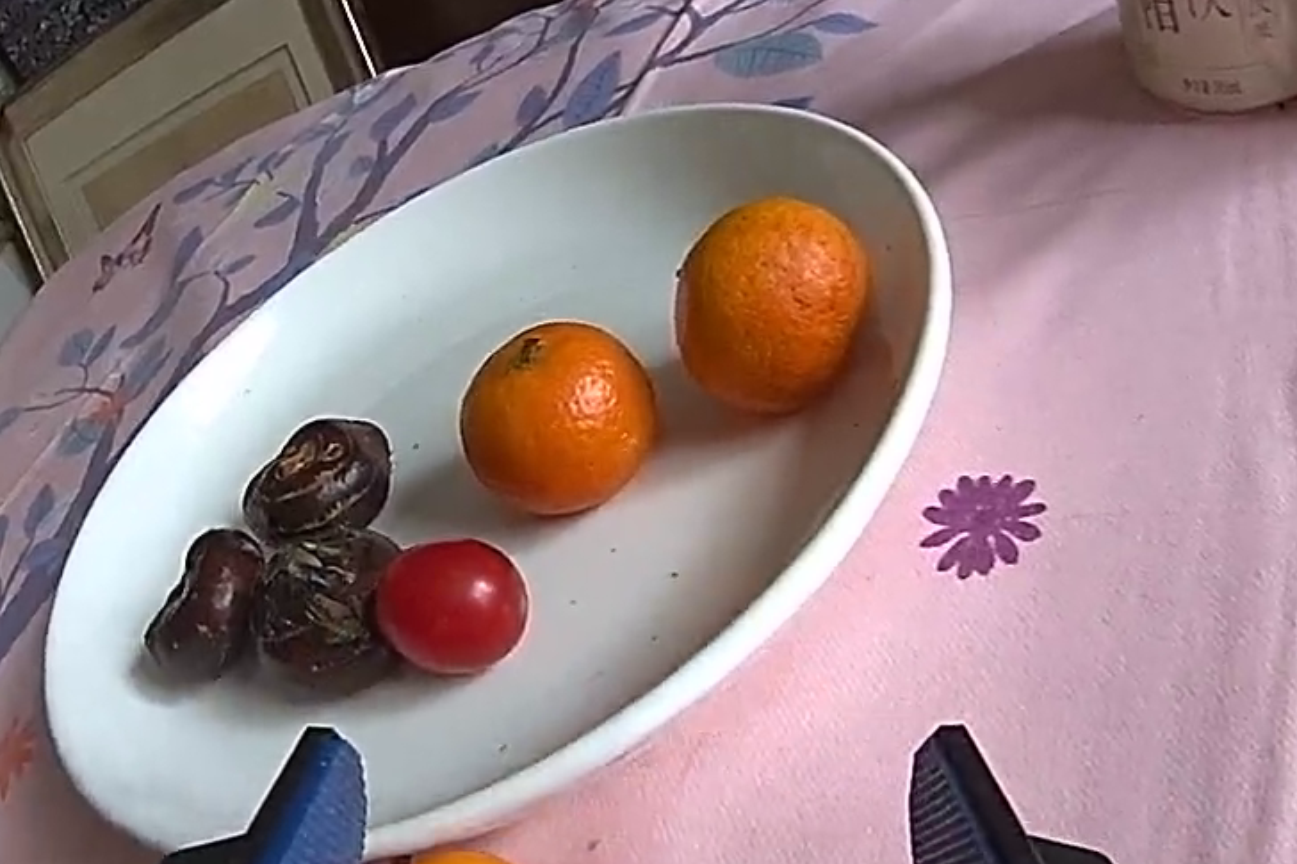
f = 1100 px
Q: The red tomato at column 451, row 603 is where the white plate at column 699, row 562 has to end up. Which way does it move, left or right?
A: left
Q: Is the red tomato at column 451, row 603 narrow enough to fit between the fingers when they open to 21 millimeters? (Y/N)
A: N.
